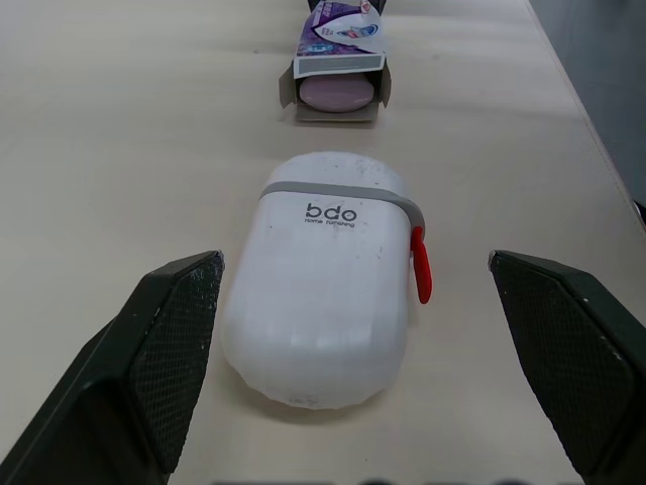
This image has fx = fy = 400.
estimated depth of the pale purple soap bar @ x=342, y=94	25.3 cm
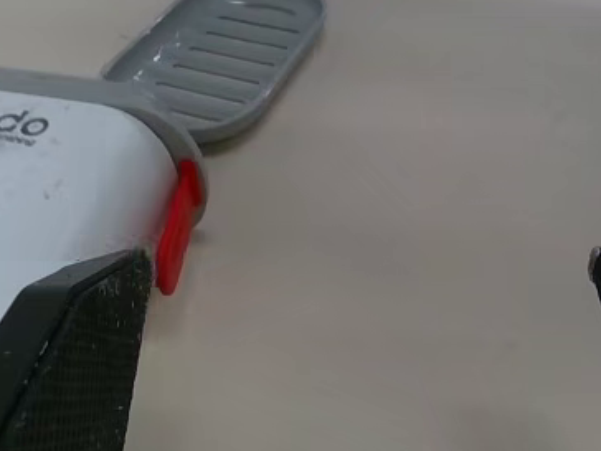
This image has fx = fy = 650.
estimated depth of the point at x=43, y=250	12.5 cm
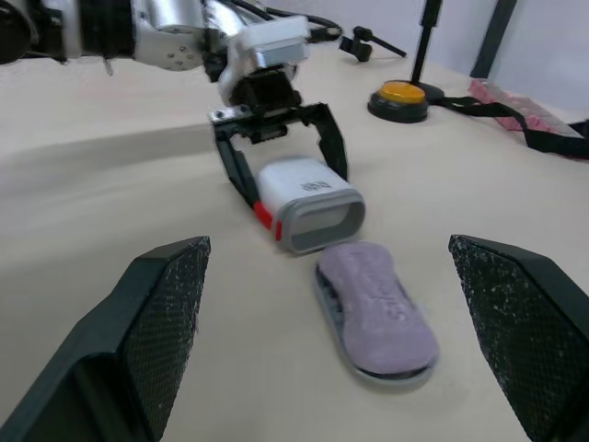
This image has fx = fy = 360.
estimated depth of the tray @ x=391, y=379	18.7 cm
